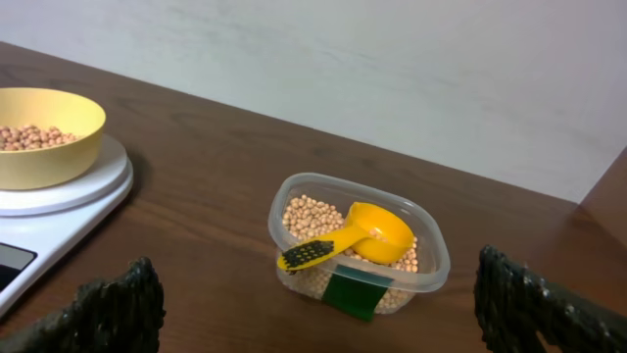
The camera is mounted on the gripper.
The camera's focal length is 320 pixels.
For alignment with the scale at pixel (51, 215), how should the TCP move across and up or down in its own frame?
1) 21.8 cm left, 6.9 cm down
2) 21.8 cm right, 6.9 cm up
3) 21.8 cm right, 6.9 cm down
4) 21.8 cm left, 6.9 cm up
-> 1)
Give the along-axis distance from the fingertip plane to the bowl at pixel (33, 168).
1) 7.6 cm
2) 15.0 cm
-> 2)
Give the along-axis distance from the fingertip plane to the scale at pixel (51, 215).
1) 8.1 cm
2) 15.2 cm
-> 2)
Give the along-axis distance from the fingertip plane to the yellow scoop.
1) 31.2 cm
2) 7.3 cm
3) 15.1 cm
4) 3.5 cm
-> 3)
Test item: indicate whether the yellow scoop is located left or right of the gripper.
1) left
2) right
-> 2)
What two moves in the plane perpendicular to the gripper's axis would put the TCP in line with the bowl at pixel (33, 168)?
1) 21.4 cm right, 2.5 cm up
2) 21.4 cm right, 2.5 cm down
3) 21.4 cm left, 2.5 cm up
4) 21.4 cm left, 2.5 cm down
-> 4)
